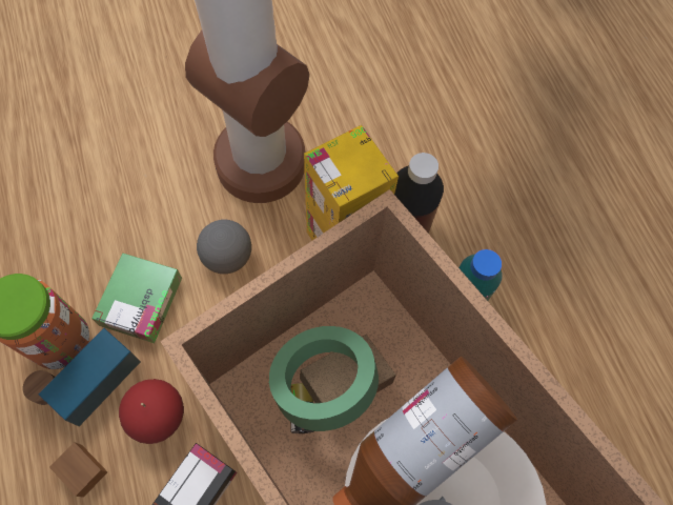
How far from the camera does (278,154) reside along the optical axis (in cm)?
78.0

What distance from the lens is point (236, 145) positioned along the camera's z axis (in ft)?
2.467

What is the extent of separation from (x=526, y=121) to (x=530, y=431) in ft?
1.393

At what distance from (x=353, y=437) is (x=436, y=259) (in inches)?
9.02

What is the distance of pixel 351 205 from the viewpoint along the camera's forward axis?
2.065ft

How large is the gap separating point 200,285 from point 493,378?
0.352m

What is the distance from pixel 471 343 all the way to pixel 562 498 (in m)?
0.197

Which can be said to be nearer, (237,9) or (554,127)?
(237,9)

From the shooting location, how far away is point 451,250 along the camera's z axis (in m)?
0.802

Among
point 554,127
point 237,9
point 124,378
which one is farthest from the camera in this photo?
point 554,127

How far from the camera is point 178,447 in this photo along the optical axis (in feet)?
2.299

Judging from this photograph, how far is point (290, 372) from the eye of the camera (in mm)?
685

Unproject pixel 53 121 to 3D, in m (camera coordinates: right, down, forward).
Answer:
(-0.379, -0.175, 0.861)

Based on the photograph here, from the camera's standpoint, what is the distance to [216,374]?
710 mm

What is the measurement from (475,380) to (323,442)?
0.239m

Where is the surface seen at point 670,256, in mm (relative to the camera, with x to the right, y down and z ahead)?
(407, 4, 807)

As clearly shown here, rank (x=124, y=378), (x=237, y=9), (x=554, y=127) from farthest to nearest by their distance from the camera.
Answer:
(x=554, y=127) > (x=124, y=378) > (x=237, y=9)

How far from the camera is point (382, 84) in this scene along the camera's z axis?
0.898 m

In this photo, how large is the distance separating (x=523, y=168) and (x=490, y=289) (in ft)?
0.730

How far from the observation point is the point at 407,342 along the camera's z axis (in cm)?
75.2

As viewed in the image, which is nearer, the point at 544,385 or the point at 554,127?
the point at 544,385

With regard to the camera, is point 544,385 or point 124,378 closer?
point 544,385

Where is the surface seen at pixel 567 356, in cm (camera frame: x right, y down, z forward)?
(26.4, 11.9, 75.4)
